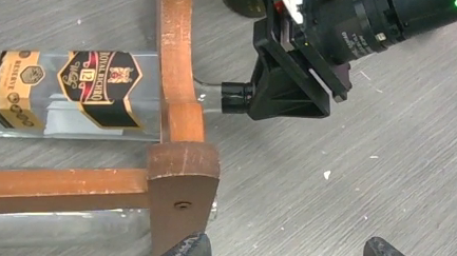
(1) Which border of the image, left or right, is farther from the wine bottle at 56,93?
Solution: right
(2) To get farther from the wine bottle at 56,93, which way should the gripper slide sideways in the camera's view, right or left?
Solution: right
